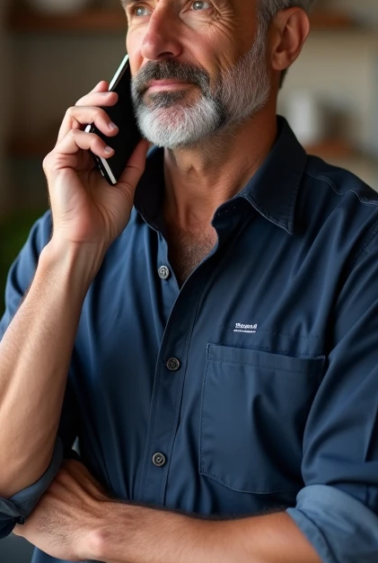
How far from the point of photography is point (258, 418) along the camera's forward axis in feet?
4.25

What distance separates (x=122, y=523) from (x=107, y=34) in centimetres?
294

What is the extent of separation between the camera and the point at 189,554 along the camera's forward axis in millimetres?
1216

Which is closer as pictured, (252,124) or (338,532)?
(338,532)

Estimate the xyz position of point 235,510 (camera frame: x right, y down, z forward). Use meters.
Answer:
(0.06, 0.27, 1.31)

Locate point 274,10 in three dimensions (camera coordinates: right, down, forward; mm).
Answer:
(119, -377, 1512)

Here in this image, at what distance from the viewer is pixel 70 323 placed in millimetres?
1358

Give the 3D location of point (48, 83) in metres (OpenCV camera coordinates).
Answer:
(-0.52, -0.73, 4.00)

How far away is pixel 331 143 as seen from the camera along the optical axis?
384 cm

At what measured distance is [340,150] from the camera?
150 inches

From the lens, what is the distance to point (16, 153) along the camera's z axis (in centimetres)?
381

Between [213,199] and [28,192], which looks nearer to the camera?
[213,199]

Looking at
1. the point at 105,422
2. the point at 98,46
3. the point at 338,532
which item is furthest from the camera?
the point at 98,46

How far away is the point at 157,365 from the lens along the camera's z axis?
4.50 ft

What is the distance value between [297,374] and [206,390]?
12 cm

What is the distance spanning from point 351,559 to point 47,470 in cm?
40

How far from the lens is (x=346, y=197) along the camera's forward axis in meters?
1.39

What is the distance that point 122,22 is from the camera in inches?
148

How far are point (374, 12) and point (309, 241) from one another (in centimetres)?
275

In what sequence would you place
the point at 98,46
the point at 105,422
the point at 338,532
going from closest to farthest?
1. the point at 338,532
2. the point at 105,422
3. the point at 98,46

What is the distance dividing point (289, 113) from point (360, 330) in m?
2.69

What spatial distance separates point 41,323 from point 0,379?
0.28 ft
